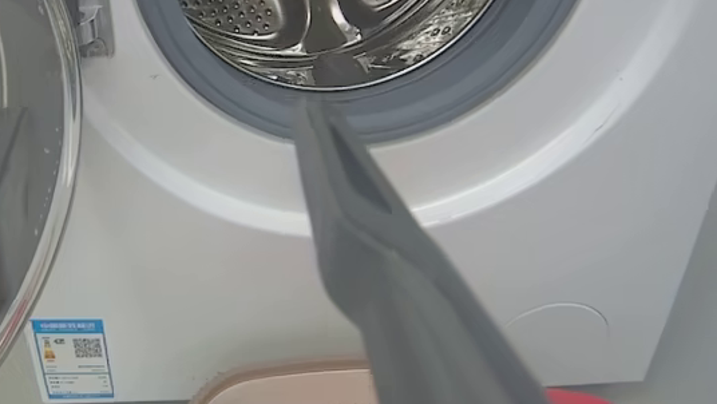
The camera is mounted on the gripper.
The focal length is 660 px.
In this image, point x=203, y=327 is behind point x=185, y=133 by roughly 10.1 cm.
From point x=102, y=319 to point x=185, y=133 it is 20.7 cm.
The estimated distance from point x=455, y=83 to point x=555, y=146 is 10.2 cm.
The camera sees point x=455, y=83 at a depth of 55.5 cm.
